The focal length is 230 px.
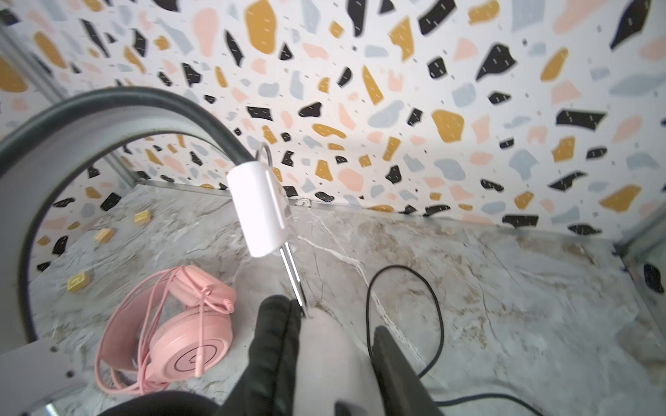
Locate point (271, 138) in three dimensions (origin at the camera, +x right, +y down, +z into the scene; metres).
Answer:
(-0.120, -0.133, 0.494)

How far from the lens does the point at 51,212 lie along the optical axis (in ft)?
1.924

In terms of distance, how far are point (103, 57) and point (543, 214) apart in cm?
89.3

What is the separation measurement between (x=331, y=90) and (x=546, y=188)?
1.294 feet

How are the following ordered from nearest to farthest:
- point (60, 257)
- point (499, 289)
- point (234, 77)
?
point (499, 289), point (234, 77), point (60, 257)

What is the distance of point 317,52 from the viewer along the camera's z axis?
1.169ft

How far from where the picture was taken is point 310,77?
1.264ft

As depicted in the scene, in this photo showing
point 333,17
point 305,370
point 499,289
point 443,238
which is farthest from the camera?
point 443,238

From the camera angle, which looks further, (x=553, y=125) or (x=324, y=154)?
(x=324, y=154)

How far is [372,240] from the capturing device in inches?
18.45

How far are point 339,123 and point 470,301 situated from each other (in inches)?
13.90

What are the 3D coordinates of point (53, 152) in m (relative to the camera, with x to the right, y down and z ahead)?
(-0.108, -0.020, 0.092)

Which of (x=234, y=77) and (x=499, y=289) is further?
(x=234, y=77)

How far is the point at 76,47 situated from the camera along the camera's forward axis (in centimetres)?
46.6

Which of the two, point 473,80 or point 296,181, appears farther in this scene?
point 296,181

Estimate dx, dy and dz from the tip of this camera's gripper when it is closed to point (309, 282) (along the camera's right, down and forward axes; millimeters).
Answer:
(-32, 80, 332)

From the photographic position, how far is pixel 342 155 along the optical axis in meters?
0.473

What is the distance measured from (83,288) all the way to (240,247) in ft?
1.074

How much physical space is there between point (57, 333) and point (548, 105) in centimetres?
87.3

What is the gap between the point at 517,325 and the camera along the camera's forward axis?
13.40 inches

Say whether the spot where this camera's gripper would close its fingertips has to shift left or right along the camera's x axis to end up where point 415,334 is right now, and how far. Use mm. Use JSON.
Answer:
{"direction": "right", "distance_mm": 132}

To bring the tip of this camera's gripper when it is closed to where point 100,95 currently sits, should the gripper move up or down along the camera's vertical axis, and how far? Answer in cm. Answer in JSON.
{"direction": "up", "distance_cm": 8.7}

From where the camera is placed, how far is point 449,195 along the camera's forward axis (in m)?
0.462

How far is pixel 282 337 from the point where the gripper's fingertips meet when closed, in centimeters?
2.9

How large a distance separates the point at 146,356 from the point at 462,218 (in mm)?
579

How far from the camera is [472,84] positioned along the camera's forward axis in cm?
32.6

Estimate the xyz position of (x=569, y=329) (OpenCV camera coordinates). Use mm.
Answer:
(342, 164, 329)
